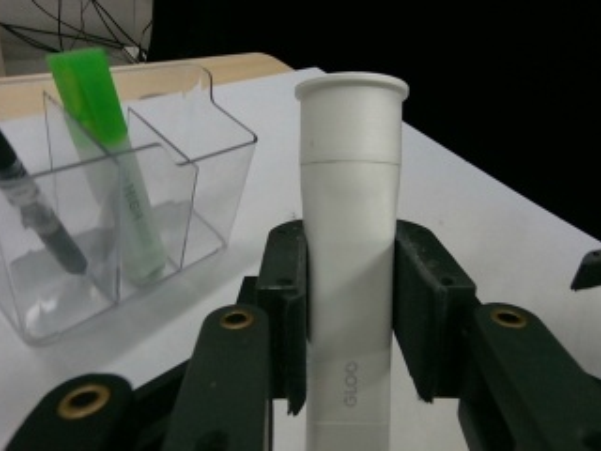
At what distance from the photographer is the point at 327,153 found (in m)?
0.080

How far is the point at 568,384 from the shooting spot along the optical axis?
0.052 m

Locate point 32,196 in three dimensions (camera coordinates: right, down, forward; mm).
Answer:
(-92, -10, 143)

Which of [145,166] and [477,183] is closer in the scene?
[145,166]

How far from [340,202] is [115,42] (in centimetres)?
218.5

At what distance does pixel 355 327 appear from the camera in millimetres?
86

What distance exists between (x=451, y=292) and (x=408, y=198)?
343 mm

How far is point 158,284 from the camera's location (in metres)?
0.243

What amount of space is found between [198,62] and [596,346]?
1.736 feet

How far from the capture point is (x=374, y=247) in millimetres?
82

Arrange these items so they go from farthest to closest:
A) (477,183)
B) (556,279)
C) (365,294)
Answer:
(477,183) > (556,279) > (365,294)

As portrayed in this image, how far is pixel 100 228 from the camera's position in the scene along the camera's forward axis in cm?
17.7

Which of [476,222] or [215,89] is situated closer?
[476,222]

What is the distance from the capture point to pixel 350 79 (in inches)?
3.06

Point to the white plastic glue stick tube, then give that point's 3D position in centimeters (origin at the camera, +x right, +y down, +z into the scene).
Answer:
(348, 254), at (1.0, 0.6, 8.2)

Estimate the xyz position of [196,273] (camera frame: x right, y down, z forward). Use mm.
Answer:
(-65, 30, 257)

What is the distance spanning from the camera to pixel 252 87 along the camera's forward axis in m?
0.481

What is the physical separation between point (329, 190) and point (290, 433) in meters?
0.163

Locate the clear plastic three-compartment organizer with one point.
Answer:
(186, 188)
